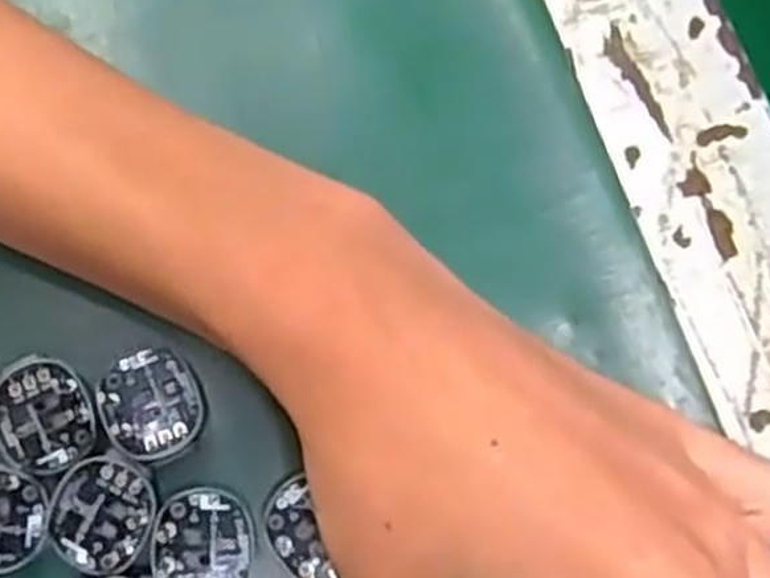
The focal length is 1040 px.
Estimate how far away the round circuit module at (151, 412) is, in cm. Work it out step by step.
Endpoints: (151, 347), (151, 463)
Real span ≈ 2.9 cm
Apparent span = 463 - 347 = 116 px
Depth = focal length · real span / apparent span = 1040 · 2.9 / 116 = 26.0 cm
